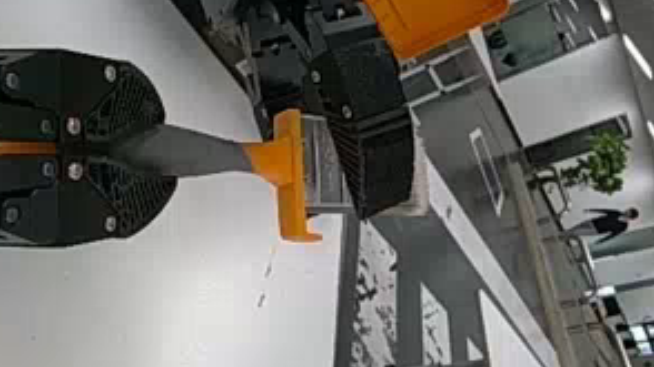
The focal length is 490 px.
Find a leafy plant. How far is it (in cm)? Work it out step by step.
Position in the image: (597, 172)
Endpoints: (590, 185), (601, 133)
Span in the image = sqrt((601 - 590)**2 + (185 - 133)**2) = 53 px
Physical span ~ 75.3 cm
Distance from the camera = focal length * physical span / span in the image = 490 * 75.3 / 53 = 696.2 cm
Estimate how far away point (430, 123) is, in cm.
462.8
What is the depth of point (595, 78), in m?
6.520
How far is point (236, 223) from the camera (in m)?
0.516
